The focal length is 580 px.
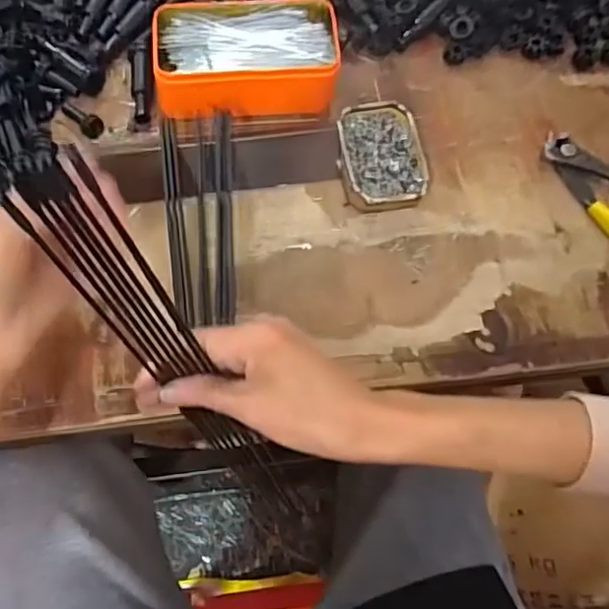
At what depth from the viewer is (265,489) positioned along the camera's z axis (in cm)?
105.4

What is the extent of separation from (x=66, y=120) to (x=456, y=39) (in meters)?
0.334

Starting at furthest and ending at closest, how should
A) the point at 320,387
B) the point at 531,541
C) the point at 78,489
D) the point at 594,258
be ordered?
the point at 531,541, the point at 594,258, the point at 78,489, the point at 320,387

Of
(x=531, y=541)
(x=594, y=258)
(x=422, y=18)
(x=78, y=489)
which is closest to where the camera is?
(x=78, y=489)

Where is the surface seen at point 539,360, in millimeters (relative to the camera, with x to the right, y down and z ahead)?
(162, 40, 434)

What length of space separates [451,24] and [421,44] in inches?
1.13

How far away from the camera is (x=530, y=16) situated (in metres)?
0.518

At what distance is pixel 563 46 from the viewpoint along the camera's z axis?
53.1 cm

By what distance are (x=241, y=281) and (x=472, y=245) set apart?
7.05 inches

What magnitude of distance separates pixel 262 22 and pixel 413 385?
309 mm

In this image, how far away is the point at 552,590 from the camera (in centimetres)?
99.4

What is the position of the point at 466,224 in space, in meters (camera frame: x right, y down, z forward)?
(0.122, -0.061, 0.472)

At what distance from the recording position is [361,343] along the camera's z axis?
1.392 ft

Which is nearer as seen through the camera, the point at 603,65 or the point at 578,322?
the point at 578,322

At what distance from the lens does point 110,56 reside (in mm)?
480

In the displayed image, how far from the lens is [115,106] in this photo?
1.529 feet

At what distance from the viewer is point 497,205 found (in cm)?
47.8

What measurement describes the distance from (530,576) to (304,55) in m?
0.915

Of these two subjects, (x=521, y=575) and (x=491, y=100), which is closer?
(x=491, y=100)

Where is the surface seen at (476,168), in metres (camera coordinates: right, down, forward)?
(0.132, -0.107, 0.485)

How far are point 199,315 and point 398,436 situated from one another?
0.513 ft

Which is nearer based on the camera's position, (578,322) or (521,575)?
(578,322)

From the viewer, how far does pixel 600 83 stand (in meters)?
0.525
